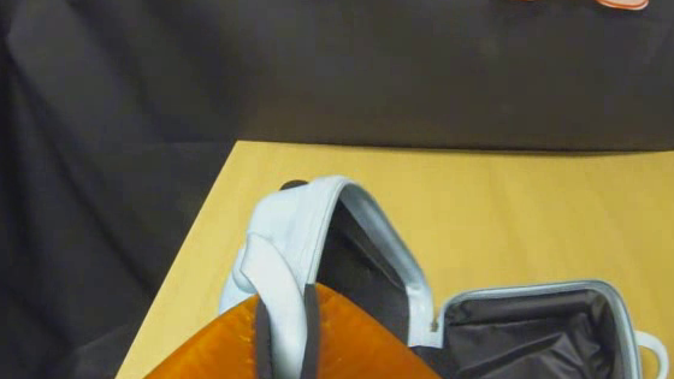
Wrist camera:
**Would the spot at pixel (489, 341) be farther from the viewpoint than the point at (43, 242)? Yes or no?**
No

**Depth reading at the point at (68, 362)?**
Approximately 67.9 cm.

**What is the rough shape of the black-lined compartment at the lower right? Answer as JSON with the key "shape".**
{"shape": "rounded rectangle"}

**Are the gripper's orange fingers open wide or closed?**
The gripper is closed, or nearly so, with its fingers pinching a pale strip between them.

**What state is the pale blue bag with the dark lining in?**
Open, lining showing

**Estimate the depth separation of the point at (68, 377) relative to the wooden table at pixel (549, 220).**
The gap is 12.0 cm.

